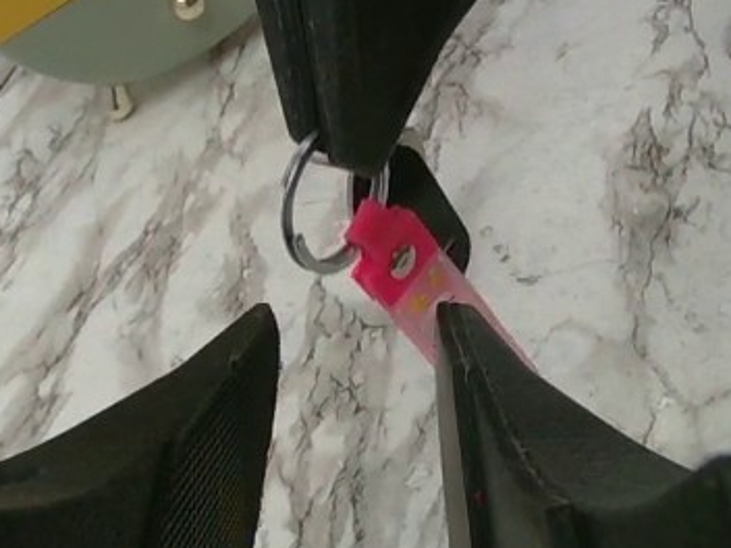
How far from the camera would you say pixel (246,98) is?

51.6 centimetres

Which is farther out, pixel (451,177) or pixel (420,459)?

pixel (451,177)

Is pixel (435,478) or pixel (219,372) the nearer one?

pixel (219,372)

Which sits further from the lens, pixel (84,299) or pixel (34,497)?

pixel (84,299)

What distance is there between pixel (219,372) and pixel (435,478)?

23.4 centimetres

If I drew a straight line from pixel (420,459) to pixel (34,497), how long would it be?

27.9 centimetres

